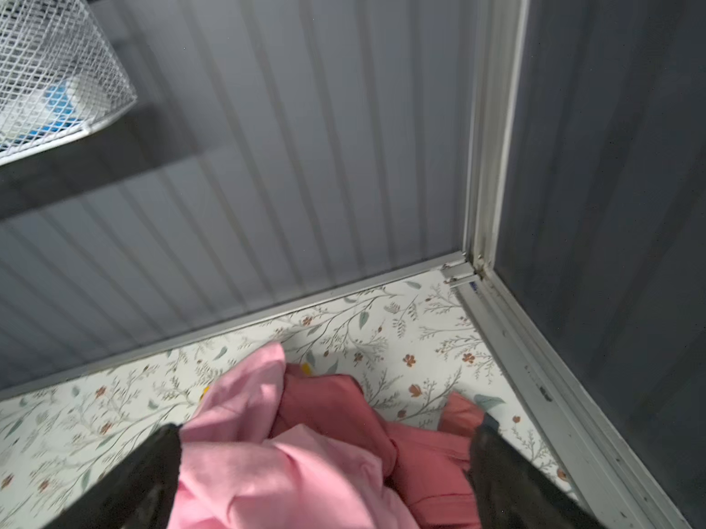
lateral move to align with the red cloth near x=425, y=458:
right by 10 centimetres
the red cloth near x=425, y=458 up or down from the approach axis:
down
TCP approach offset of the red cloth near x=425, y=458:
12 centimetres
